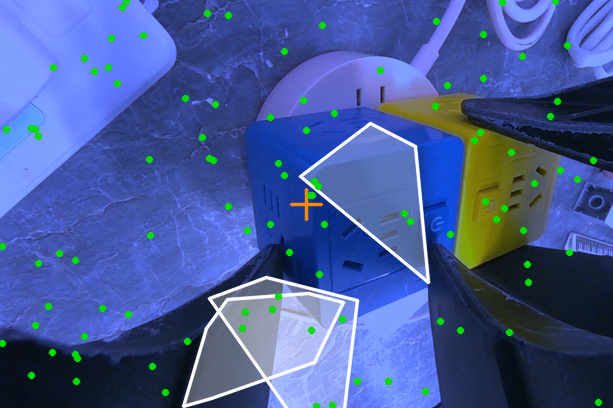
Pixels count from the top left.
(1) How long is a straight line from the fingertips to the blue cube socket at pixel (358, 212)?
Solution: approximately 3.1 centimetres
